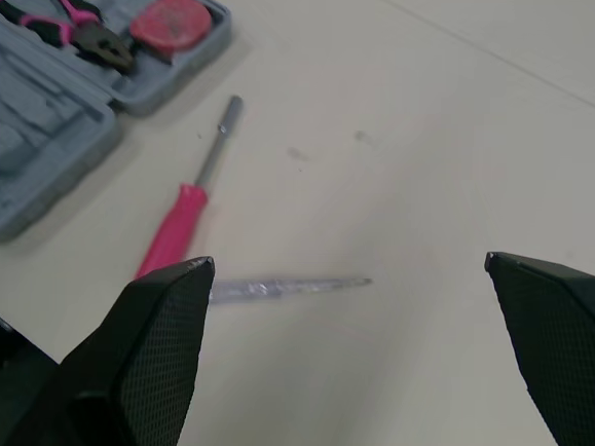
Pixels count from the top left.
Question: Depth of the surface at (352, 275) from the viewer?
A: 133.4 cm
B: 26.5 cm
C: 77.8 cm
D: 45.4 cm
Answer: B

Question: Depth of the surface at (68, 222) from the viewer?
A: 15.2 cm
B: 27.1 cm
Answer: B

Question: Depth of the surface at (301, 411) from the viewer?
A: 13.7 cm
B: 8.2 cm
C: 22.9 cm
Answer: C

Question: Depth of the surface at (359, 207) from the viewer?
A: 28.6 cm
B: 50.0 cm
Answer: A

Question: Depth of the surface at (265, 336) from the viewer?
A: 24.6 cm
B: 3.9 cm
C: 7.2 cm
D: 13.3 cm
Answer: A

